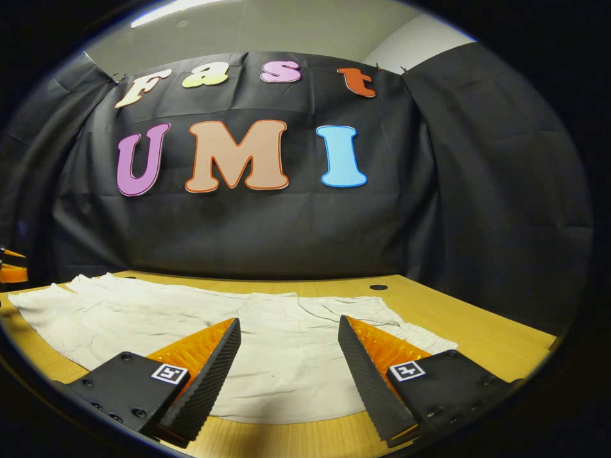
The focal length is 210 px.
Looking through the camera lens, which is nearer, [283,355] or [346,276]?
[283,355]

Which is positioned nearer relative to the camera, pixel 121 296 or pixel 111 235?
pixel 121 296

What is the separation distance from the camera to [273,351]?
0.236 meters

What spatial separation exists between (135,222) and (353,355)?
0.881 meters

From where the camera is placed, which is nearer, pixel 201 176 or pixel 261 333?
pixel 261 333

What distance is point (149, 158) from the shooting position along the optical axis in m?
0.585

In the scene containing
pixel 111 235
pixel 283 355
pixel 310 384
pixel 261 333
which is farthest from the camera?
pixel 111 235

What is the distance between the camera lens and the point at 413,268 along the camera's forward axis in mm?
711

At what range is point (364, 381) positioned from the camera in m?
0.075

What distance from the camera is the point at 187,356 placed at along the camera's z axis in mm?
76

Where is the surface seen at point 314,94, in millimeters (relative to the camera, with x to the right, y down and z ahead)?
(52, -640, 686)

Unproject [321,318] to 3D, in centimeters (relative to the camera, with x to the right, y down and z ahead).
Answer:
(3.4, 19.7, 36.2)

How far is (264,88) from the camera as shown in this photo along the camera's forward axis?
0.665m

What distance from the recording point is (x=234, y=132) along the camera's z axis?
0.651 m

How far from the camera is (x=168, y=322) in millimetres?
280

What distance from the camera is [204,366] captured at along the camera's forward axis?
0.070 m

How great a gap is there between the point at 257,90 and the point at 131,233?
86.4 centimetres

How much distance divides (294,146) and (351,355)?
0.729 meters

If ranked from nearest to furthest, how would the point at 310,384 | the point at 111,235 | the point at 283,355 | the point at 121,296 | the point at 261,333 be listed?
1. the point at 310,384
2. the point at 283,355
3. the point at 261,333
4. the point at 121,296
5. the point at 111,235

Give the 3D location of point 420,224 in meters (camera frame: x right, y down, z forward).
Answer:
(0.449, -0.024, 0.706)

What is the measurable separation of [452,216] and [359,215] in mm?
369

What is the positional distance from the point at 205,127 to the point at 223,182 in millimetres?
276

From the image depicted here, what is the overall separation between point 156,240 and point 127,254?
20.9 centimetres
